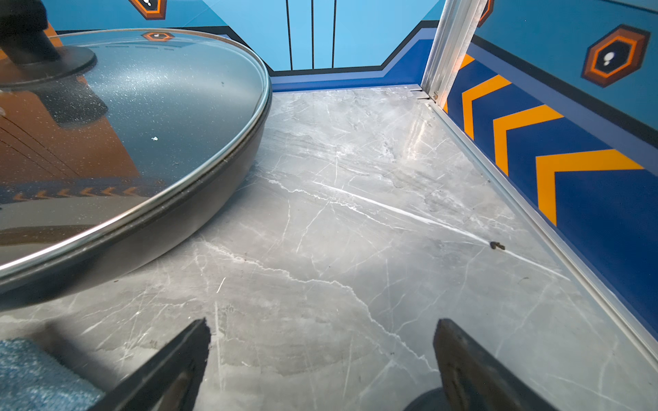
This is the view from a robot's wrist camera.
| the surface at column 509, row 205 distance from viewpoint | 0.24 m |
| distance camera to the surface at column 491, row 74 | 0.34 m |
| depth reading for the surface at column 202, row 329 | 0.09 m |
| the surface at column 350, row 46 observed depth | 0.39 m |
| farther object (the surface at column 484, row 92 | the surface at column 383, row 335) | the surface at column 484, row 92 |
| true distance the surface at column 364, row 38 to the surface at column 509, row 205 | 0.32 m |
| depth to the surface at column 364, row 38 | 0.39 m |
